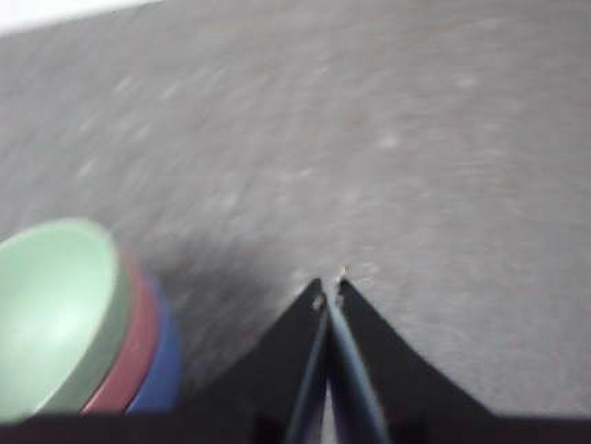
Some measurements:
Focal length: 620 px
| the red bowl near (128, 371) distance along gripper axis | 6.1 inches. |
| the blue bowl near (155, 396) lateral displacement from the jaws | Left: 3.9 inches. |
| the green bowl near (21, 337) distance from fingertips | 14.1 inches. |
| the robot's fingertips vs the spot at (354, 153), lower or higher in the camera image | Lower. |
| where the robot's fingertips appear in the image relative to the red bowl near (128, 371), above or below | Above. |
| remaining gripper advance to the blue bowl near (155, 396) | 6.8 inches. |
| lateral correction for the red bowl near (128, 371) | Left. |
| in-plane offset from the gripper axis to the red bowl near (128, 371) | Left: 4.2 inches, down: 5.7 inches. |
